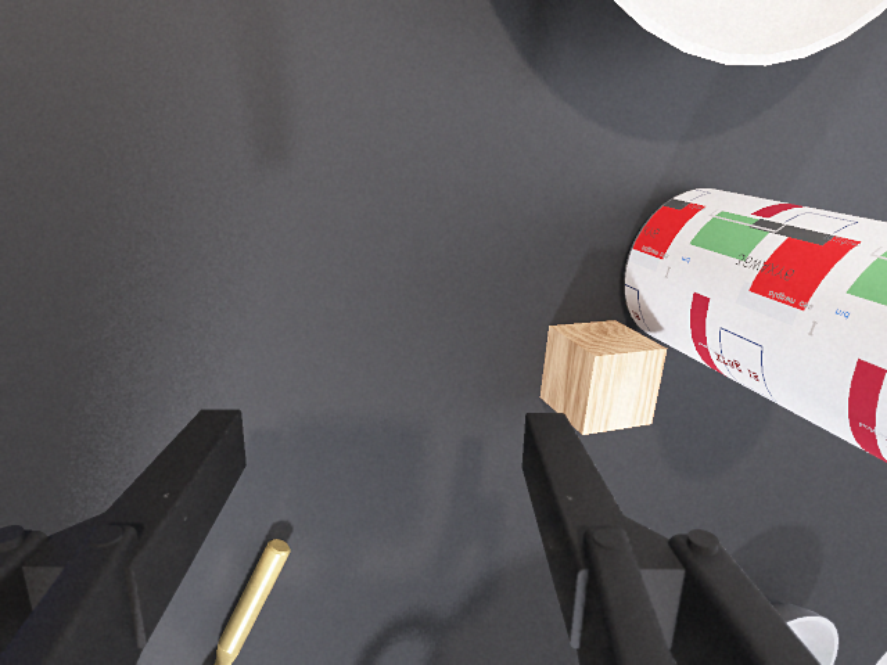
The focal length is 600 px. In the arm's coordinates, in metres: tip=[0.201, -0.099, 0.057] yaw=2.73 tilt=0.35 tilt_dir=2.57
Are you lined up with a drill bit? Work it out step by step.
Drill bit: pixel (251, 601)
Where the gripper would land: (324, 329)
Offset right in the picture ≈ -0.034 m
Offset up in the picture ≈ -0.104 m
Picture right, in the arm's axes = (cos(yaw), sin(yaw)) = (cos(2.73), sin(2.73)) = (-0.916, 0.400)
Picture up, in the arm's axes = (-sin(yaw), cos(yaw)) = (-0.400, -0.916)
Move = offset right × picture right + offset up × picture up = -0.034 × (-0.916, 0.400) + (-0.104) × (-0.400, -0.916) = (0.073, 0.082) m
Goal = tip + move = (0.201, -0.099) + (0.073, 0.082) = (0.274, -0.017) m
Distance to move = √(0.073² + 0.082²) = 0.110 m
Lined up (within 0.02 m)? 0.110 ≥ 0.02, so no
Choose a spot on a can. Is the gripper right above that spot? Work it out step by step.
Can: pixel (772, 302)
Where the gripper would land: (324, 329)
Offset right in the picture ≈ 0.123 m
Offset up in the picture ≈ 0.022 m
Picture right, in the arm's axes = (cos(yaw), sin(yaw)) = (cos(2.73), sin(2.73)) = (-0.916, 0.400)
Picture up, in the arm's axes = (-sin(yaw), cos(yaw)) = (-0.400, -0.916)
Move = offset right × picture right + offset up × picture up = 0.123 × (-0.916, 0.400) + 0.022 × (-0.400, -0.916) = (-0.121, 0.029) m
Goal = tip + move = (0.201, -0.099) + (-0.121, 0.029) = (0.080, -0.070) m
Distance to move = √((-0.121)² + 0.029²) = 0.124 m
Lined up (within 0.02 m)? 0.124 ≥ 0.02, so no
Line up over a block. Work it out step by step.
Block: pixel (602, 376)
Where the gripper would land: (324, 329)
Offset right in the picture ≈ 0.096 m
Offset up in the picture ≈ -0.017 m
Picture right, in the arm's axes = (cos(yaw), sin(yaw)) = (cos(2.73), sin(2.73)) = (-0.916, 0.400)
Picture up, in the arm's axes = (-sin(yaw), cos(yaw)) = (-0.400, -0.916)
Move = offset right × picture right + offset up × picture up = 0.096 × (-0.916, 0.400) + (-0.017) × (-0.400, -0.916) = (-0.081, 0.054) m
Goal = tip + move = (0.201, -0.099) + (-0.081, 0.054) = (0.120, -0.045) m
Distance to move = √((-0.081)² + 0.054²) = 0.097 m
Lined up before moving (within 0.02 m)? 0.097 ≥ 0.02, so no
